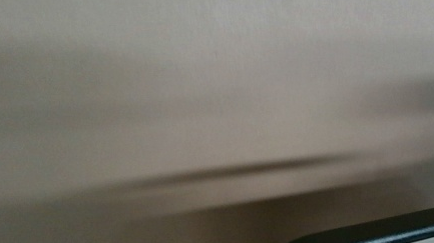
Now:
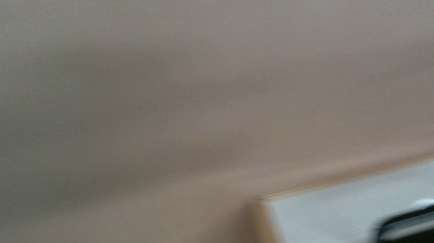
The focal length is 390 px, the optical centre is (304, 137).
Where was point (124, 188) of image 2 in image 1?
out of view
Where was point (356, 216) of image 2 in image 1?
out of view
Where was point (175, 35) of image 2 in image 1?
out of view
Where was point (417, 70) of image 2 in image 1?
[347, 158]
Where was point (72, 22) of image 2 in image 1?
out of view
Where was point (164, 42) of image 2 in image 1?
out of view
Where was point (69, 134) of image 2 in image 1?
out of view
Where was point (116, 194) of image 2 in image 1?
out of view
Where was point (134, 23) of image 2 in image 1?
out of view
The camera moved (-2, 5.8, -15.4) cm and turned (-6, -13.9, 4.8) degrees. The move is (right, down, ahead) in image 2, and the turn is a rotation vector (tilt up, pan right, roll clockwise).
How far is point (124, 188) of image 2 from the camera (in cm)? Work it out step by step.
Same point in image 1: out of view, so can't triangulate
Depth ~ 41.3 cm
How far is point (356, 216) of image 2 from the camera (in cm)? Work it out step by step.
Same point in image 1: out of view, so can't triangulate
Depth ~ 40.7 cm
